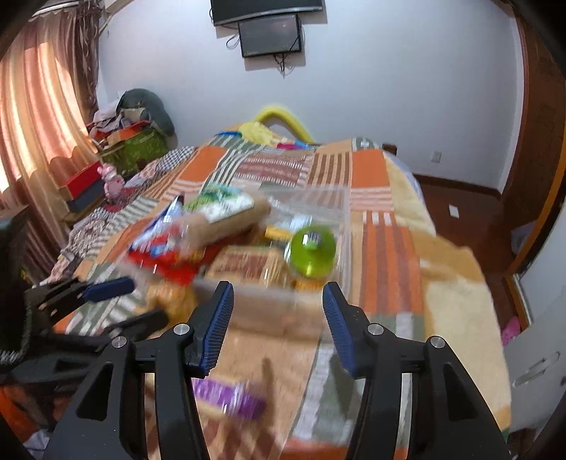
- Which lies at a shorter distance from the camera: the jelly cup at (313,251) or the wooden floor at (460,212)?
= jelly cup
- Which lies at a shorter distance from the camera: the surface at (312,238) or the surface at (227,53)?
= surface at (312,238)
- Which lies at a shorter distance from the camera: the surface at (116,143) or the surface at (419,85)?
= surface at (419,85)
- Which lies at a shorter distance from the camera: the surface at (138,147) or the surface at (319,164)?
= surface at (319,164)
- Give me the range from the camera to the surface at (449,150). Measure in metres. Digits only.
= 1.221
